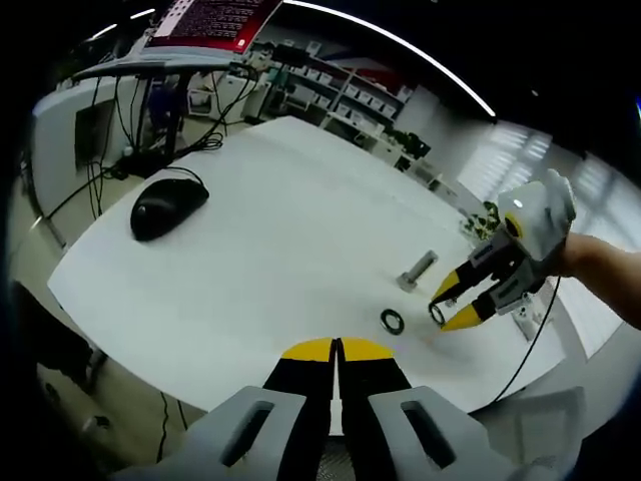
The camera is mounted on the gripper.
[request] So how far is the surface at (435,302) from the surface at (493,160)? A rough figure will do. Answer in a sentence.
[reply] A straight line from the surface at (435,302) to the surface at (493,160) would be 4523 millimetres long.
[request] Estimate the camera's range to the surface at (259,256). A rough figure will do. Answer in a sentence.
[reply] The distance from the camera to the surface at (259,256) is 222 millimetres.
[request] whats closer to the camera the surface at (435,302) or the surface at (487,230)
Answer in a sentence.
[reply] Of the surface at (435,302) and the surface at (487,230), the one in front from the camera's view is the surface at (435,302).
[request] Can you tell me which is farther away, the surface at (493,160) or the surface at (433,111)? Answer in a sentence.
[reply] For the surface at (493,160) versus the surface at (433,111), the deeper object is the surface at (433,111).
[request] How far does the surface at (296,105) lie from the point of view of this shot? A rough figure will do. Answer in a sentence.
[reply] The range from the camera to the surface at (296,105) is 4480 millimetres.
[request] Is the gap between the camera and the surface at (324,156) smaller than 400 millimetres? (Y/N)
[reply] N
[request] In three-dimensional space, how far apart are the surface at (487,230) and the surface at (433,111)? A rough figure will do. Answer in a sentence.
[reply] Taking depth into account, the surface at (487,230) and the surface at (433,111) are 5300 millimetres apart.
